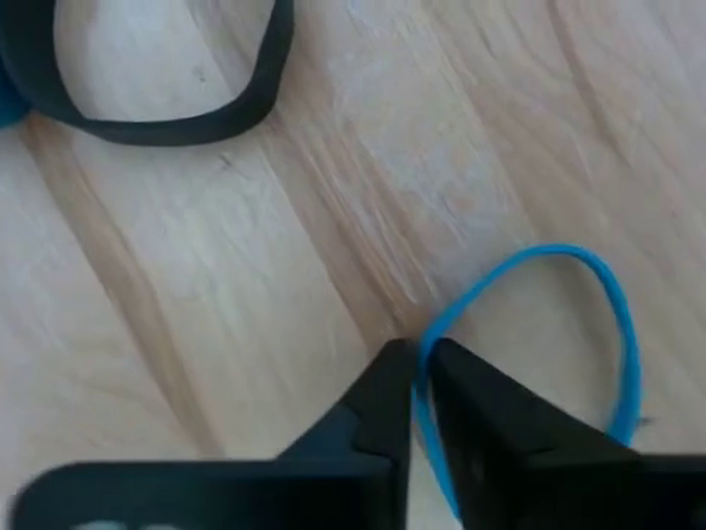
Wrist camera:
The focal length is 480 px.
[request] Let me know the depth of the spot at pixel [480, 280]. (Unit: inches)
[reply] 4.4
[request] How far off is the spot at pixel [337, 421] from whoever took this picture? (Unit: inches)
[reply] 2.6
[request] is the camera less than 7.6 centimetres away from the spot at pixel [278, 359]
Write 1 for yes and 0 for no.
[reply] 0
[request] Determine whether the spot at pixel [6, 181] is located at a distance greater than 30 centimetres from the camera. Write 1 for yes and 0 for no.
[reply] 0
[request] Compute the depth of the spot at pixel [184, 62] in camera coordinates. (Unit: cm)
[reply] 11.0
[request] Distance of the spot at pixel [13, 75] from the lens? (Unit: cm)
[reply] 9.8
